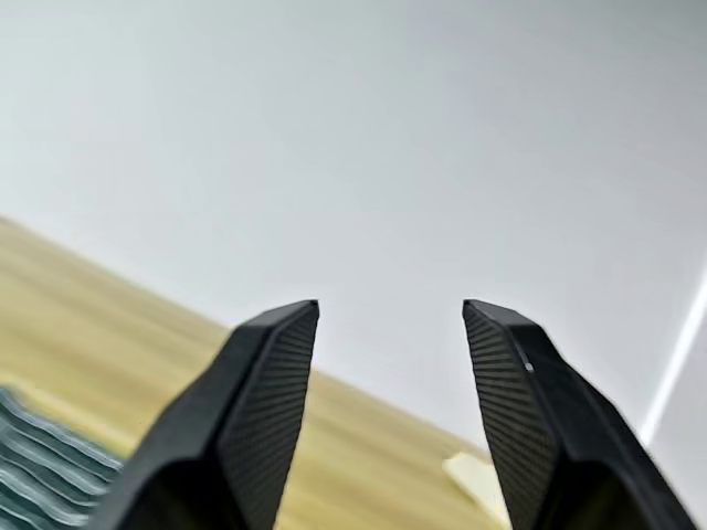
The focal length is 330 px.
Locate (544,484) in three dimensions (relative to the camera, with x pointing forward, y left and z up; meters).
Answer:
(0.055, -0.031, -0.033)

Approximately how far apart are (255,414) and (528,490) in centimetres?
5.2

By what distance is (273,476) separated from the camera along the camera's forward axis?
0.07 m

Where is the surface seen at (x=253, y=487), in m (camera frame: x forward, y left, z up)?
(0.061, 0.019, -0.037)

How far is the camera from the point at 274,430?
70 millimetres

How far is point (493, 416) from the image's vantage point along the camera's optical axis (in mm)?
76

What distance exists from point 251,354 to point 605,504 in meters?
0.06

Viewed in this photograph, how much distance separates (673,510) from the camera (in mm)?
43

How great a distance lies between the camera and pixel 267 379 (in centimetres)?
6.7

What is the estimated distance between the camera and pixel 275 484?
0.07 m

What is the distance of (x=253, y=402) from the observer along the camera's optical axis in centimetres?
6.1

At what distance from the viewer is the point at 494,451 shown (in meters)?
0.08

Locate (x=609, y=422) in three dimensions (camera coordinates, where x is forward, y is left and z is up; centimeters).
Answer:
(5.6, -4.2, -2.3)

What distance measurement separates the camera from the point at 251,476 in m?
0.06
